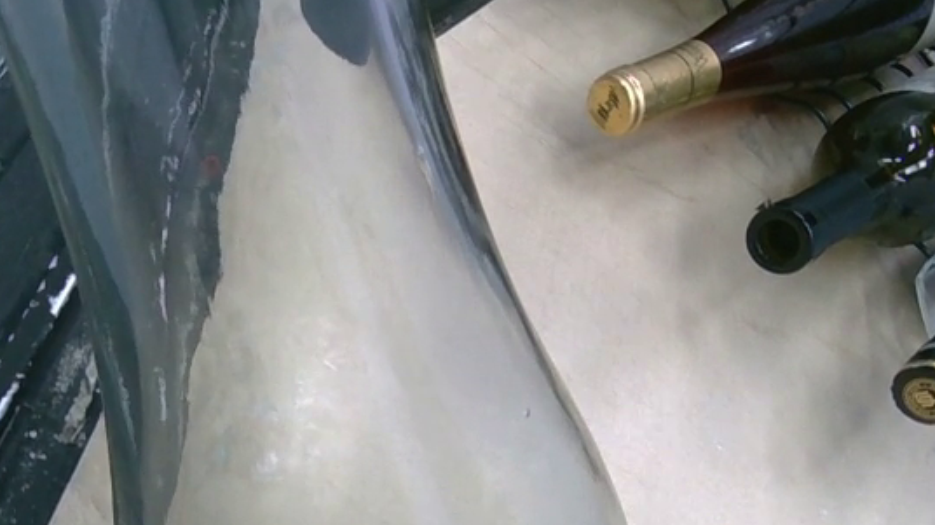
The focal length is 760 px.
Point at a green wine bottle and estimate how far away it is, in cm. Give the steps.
Position in the image: (920, 161)
Opposite edges: (861, 104), (932, 232)
Size in the image = √((932 − 861)² + (232 − 104)²) = 146 px
Actual size ≈ 7.1 cm
Depth = focal length × actual size / size in the image = 760 × 7.1 / 146 = 37.0 cm
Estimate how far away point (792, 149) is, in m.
0.43
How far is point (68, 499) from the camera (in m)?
0.24
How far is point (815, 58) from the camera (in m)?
0.39
